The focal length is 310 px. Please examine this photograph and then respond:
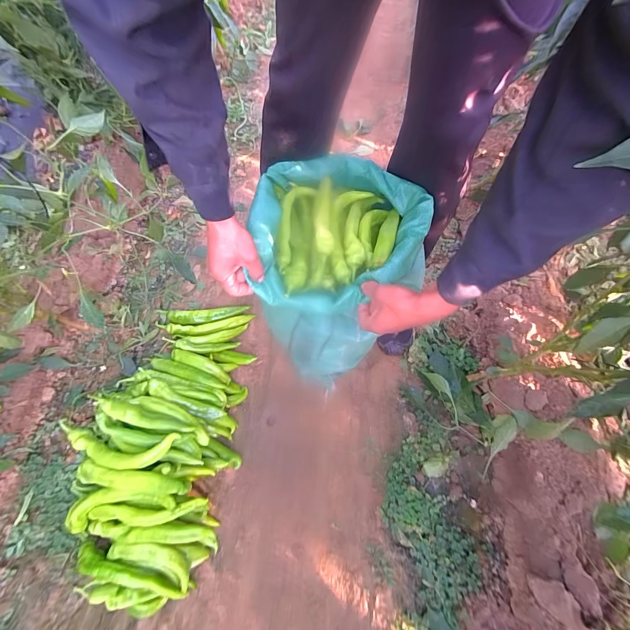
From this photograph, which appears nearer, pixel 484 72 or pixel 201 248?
pixel 484 72

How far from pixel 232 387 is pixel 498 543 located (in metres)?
0.69

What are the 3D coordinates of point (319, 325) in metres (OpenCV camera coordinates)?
(0.010, 0.021, 0.610)

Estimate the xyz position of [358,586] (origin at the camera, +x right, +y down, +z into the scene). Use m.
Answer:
(0.092, 0.576, 0.648)

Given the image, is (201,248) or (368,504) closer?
(368,504)

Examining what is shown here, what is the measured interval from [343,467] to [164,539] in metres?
0.40

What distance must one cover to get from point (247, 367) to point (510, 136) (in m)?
1.14

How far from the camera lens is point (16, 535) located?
25.64 inches

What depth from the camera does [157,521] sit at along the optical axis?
0.60 m

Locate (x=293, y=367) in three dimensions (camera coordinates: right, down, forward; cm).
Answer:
(-6.0, 14.7, 85.4)

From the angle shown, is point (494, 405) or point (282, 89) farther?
point (494, 405)

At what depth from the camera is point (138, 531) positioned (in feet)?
1.93

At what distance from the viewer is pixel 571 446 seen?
2.226 feet

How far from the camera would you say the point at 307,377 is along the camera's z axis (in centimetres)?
84.7

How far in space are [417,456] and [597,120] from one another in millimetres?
700

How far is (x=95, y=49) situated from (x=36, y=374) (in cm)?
79.1

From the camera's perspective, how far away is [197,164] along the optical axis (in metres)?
0.39

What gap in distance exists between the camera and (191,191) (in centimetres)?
41.9

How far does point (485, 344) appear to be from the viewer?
82.6 cm

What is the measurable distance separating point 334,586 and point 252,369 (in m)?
0.52

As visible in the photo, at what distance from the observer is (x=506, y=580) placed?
0.61 meters

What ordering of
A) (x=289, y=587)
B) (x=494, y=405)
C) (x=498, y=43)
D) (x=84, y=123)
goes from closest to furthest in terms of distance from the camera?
1. (x=498, y=43)
2. (x=84, y=123)
3. (x=289, y=587)
4. (x=494, y=405)

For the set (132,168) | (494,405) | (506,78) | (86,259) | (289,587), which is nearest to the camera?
(506,78)
